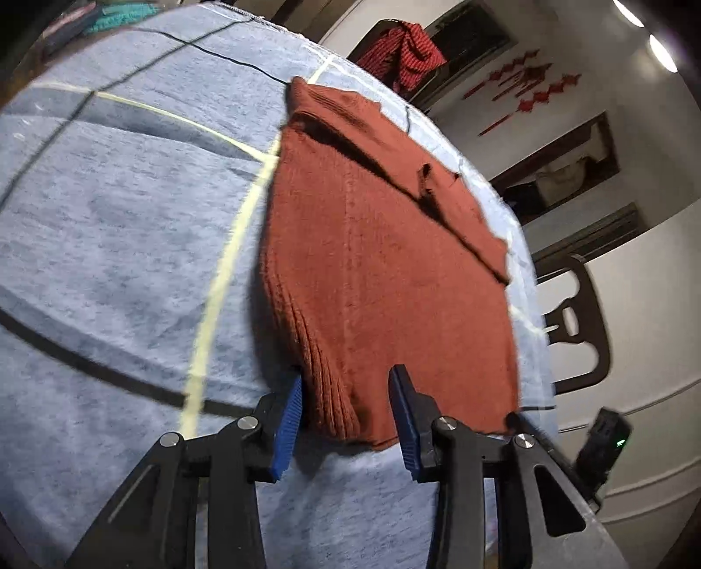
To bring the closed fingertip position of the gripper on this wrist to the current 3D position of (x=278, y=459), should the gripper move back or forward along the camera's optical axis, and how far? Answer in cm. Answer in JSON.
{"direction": "back", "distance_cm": 6.3}

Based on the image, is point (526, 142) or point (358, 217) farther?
point (526, 142)

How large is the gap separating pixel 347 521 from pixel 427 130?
21.59 inches

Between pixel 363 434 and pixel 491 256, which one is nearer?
pixel 363 434

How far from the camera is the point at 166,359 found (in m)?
0.093

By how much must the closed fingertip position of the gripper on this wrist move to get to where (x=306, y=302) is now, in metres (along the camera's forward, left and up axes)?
(0.008, 0.021, 0.034)

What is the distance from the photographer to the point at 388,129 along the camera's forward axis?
1.021 ft

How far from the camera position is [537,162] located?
175.9 centimetres

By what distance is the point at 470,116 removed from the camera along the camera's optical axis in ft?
7.185

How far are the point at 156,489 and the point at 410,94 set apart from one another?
1.341 m

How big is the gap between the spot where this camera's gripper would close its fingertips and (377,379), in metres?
0.028

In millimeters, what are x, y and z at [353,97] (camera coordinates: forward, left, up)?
(272, -9, 260)

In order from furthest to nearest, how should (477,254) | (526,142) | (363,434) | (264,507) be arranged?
1. (526,142)
2. (477,254)
3. (363,434)
4. (264,507)

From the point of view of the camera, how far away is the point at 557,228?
217.3cm

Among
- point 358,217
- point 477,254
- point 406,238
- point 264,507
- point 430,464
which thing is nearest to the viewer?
point 430,464

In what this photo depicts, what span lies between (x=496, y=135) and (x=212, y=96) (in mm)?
2741

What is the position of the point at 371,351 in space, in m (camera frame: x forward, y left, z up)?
(0.156, -0.015, -0.030)

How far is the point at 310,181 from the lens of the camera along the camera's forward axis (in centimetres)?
17.3

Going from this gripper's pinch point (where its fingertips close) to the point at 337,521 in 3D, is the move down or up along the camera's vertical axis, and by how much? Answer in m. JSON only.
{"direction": "down", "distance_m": 0.083}

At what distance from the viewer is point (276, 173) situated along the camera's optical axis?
6.23 inches

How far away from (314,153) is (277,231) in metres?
0.090

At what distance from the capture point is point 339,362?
0.139 metres

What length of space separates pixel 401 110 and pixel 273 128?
310mm

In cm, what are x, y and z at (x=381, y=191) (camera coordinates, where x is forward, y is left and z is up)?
(22.8, -3.2, 9.9)

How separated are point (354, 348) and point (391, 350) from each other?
0.030m

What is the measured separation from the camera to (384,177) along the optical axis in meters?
0.242

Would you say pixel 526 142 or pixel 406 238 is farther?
pixel 526 142
